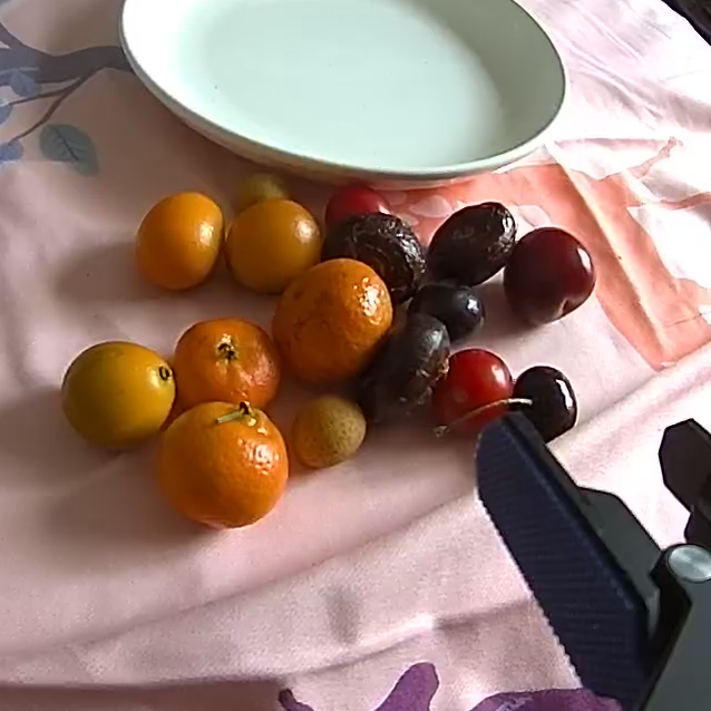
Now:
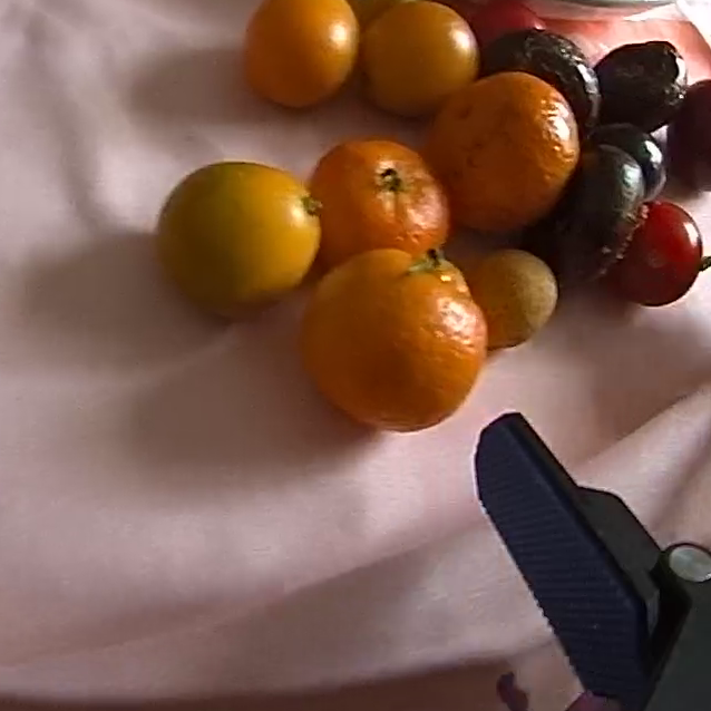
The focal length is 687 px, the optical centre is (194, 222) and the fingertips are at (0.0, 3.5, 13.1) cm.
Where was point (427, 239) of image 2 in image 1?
[254, 392]
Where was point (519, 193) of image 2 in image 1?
[334, 358]
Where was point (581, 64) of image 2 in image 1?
[405, 239]
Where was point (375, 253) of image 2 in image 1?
[202, 406]
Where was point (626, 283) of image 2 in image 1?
[439, 414]
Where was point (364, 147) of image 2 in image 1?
[210, 327]
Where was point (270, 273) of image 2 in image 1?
[133, 422]
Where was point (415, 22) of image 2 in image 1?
[266, 220]
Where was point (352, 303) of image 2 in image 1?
[182, 443]
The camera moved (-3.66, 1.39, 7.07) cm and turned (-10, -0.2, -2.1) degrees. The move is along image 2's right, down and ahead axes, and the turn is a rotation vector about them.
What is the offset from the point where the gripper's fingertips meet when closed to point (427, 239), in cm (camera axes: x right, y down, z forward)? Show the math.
Same point in image 1: (254, 392)
Lens distortion: small
With the camera's turn undone = (254, 392) rotated by (10, 0.2, 2.1) degrees = (251, 271)
Disparity in x = 251 - 427 = -176 px
Pixels from centre = 251 - 194 = 57 px
Depth = (focal length * move right - pixels from centre * move ahead) / disparity = (687 * (-3.66) - 57 * 7.07) / (-176) = (-2514.42 - 402.99) / (-176) = -2917.41 / (-176) = 16.6 cm
Right of the camera ~ 5.8 cm
Down from the camera ~ 0.4 cm
From the fingertips = (right, down, depth) - fingertips = (5.8, 0.4, 16.6) - (0.0, 3.5, 13.1) = (5.8, -3.1, 3.5) cm
If I closed now, would that point be between the fingertips? no
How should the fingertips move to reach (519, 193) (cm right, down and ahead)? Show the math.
Same point in image 1: (334, 358)
Lens distortion: too large to triangulate
Depth by eye ~ 15.8 cm
Right of the camera ~ 8.1 cm
Down from the camera ~ -0.7 cm
From the fingertips = (right, down, depth) - fingertips = (8.1, -0.7, 15.8) - (0.0, 3.5, 13.1) = (8.1, -4.2, 2.7) cm
If I closed now, would that point be between the fingertips? no
